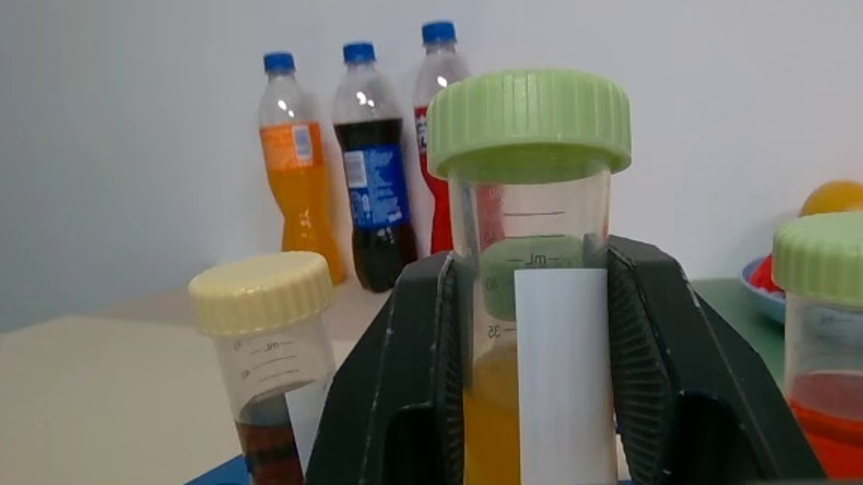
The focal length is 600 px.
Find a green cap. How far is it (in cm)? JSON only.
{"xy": [505, 126], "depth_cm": 8.2}
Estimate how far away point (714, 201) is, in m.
0.52
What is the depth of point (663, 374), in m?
0.07
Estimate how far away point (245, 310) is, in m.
0.13
